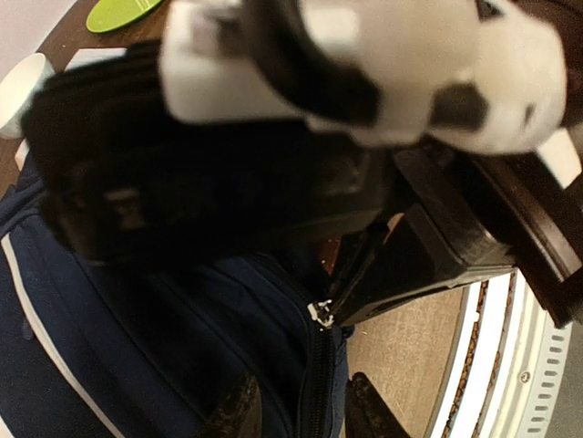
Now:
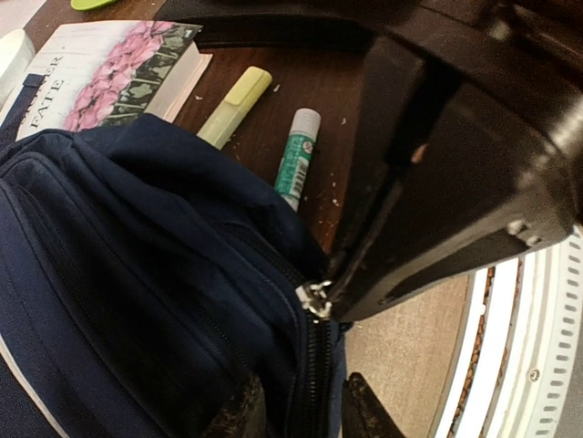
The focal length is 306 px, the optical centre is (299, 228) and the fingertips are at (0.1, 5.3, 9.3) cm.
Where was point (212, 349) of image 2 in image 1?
[237, 350]
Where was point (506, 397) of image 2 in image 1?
[499, 396]
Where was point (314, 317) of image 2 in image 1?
[320, 326]
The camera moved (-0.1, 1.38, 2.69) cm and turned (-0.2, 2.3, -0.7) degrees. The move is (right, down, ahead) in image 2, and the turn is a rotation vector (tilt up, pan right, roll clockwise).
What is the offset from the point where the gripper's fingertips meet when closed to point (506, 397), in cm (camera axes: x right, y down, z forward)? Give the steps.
In image 1: (499, 396)
Lens distortion: too large to triangulate
Depth by eye ≈ 17.5 cm
Right of the camera ≈ 16.1 cm
Down from the camera ≈ 13.1 cm
Offset = (right, down, depth) - fingertips = (16.1, 13.1, 17.5) - (0.1, 5.3, 9.3) = (16.0, 7.8, 8.2) cm
Would the fingertips close on that exact spot? no
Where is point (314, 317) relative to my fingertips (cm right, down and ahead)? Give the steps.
In image 1: (320, 326)
Lens distortion: too large to triangulate
Depth by eye ≈ 9.6 cm
Right of the camera = (x - centre x) × depth / focal length = (314 - 299) × 9.6 / 306 = 0.5 cm
Down from the camera = (y - centre y) × depth / focal length = (317 - 228) × 9.6 / 306 = 2.8 cm
Offset = (right, down, depth) - fingertips = (0.5, 2.8, 9.6) - (0.1, 5.3, 9.3) = (0.4, -2.5, 0.3) cm
Would the fingertips close on that exact spot? no
